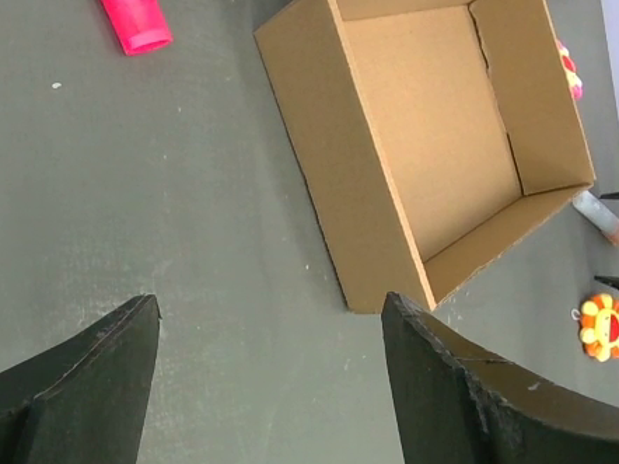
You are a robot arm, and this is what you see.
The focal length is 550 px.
- Say the robot moves its gripper 40 cm forward in the direction it's pointing. Would the fingertips end up past where they'd be level with the paper box at column 415, row 67? (yes/no)
= yes
- So in this frame, is the gripper off to the left or the right of the paper box at column 415, row 67?
= left
